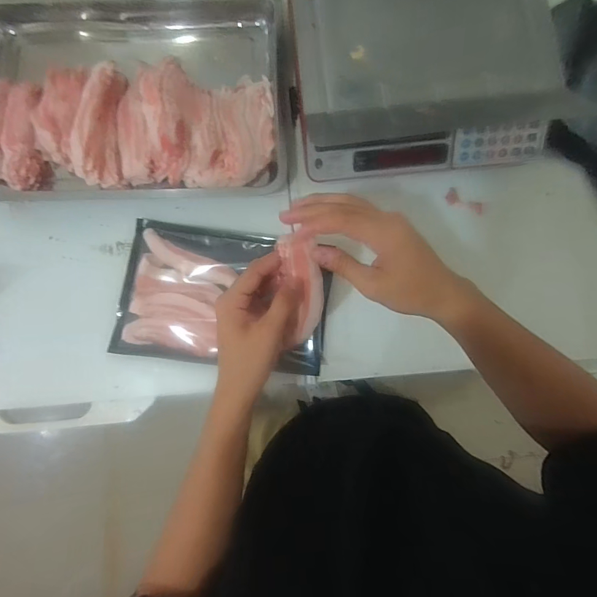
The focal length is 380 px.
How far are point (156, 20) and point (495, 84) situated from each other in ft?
1.767

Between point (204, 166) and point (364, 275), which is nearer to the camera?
point (364, 275)

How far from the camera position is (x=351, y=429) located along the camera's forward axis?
51.6 centimetres

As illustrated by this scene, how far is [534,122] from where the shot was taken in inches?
20.97

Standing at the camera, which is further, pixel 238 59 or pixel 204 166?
pixel 238 59

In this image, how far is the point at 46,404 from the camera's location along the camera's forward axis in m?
0.568

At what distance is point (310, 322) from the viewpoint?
41.2 centimetres

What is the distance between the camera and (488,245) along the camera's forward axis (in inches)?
23.15

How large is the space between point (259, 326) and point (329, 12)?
0.454 meters

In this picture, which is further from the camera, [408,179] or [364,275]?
[408,179]

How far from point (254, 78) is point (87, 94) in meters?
0.255

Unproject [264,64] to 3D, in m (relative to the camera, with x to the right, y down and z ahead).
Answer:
(-0.057, -0.387, 0.608)

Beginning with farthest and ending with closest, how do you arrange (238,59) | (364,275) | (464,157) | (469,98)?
(238,59) > (464,157) > (469,98) > (364,275)

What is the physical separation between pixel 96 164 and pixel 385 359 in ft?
1.661

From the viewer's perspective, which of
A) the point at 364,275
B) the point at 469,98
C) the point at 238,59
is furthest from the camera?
the point at 238,59

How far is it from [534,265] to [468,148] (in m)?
0.203

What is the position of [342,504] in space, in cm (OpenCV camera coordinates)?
(5.4, 25.2, 48.7)

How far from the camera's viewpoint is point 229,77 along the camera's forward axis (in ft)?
1.994

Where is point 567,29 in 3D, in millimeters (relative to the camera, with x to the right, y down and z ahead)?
(455, -456, 632)

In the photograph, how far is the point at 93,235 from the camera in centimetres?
56.8

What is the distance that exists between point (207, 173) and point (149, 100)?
0.120 metres

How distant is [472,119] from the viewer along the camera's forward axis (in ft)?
1.701

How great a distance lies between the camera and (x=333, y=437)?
1.680 feet
